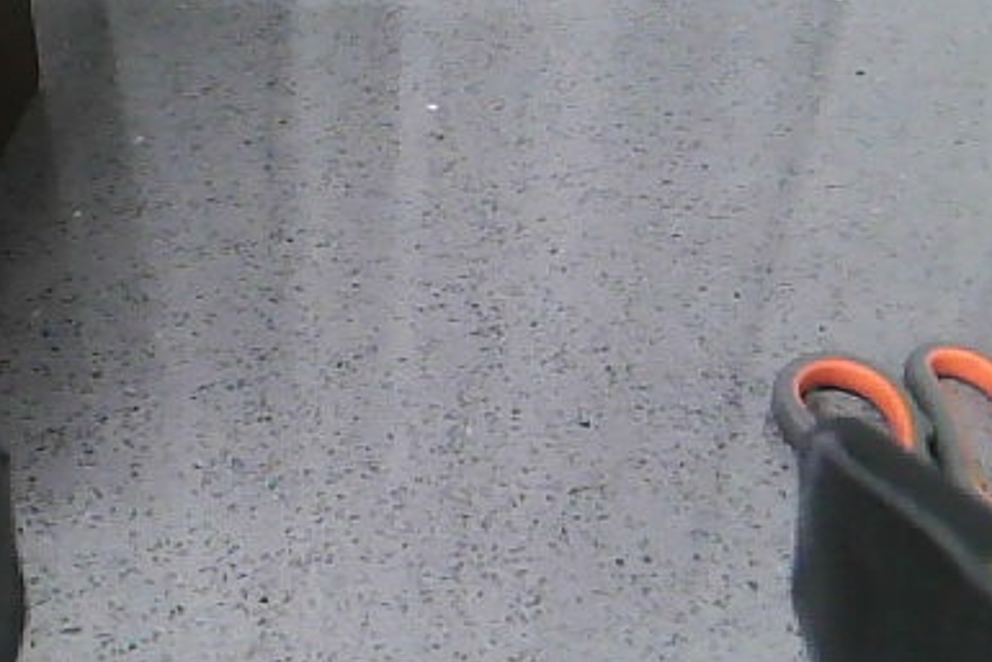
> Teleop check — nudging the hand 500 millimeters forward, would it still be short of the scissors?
no
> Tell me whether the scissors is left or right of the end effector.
For the scissors, it's right.
